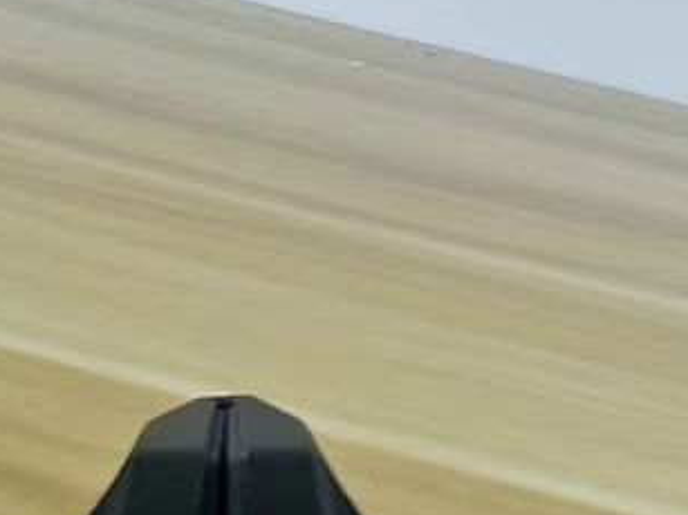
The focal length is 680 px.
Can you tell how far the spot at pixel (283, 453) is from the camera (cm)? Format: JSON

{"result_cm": 7}

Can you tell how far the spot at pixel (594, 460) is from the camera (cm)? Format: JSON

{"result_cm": 18}

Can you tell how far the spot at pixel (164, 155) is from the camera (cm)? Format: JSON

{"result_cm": 27}

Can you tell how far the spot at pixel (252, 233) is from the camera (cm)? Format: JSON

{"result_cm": 24}

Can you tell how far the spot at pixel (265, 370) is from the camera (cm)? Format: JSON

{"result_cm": 17}

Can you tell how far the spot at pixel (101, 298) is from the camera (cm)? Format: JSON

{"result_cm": 18}

